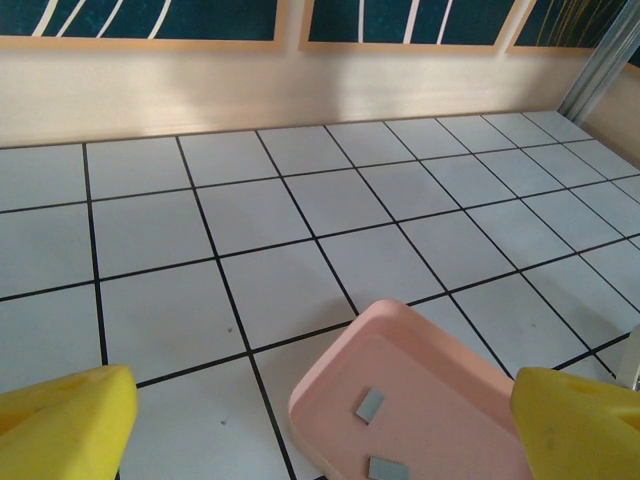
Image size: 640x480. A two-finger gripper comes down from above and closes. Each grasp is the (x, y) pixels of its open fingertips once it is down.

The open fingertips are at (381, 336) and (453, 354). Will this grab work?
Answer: No

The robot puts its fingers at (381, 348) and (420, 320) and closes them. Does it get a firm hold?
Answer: Yes

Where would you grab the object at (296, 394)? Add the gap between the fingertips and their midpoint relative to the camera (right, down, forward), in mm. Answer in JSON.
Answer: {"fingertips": [[377, 297], [383, 354]], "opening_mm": 54, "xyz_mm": [51, 68, 328]}

